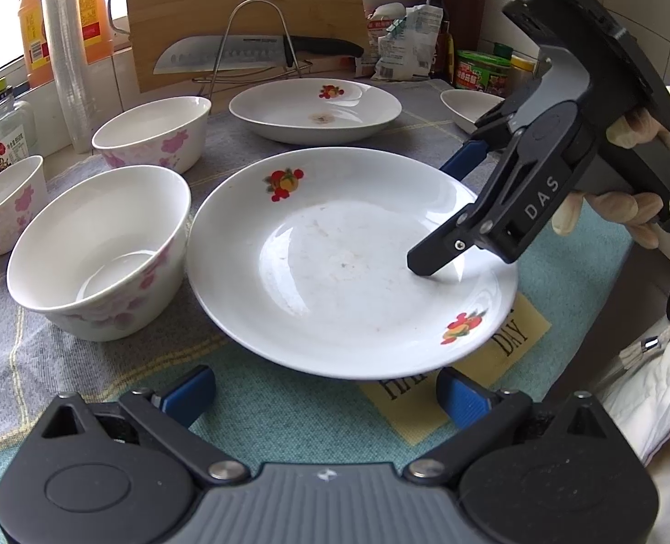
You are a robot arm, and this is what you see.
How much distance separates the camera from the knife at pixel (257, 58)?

approx. 38 cm

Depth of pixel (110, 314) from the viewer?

approx. 13 cm

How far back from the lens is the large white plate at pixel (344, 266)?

approx. 20 cm

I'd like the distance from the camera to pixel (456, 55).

approx. 51 cm

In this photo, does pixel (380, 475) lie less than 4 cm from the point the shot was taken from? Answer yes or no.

no

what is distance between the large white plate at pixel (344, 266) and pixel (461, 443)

approx. 14 cm

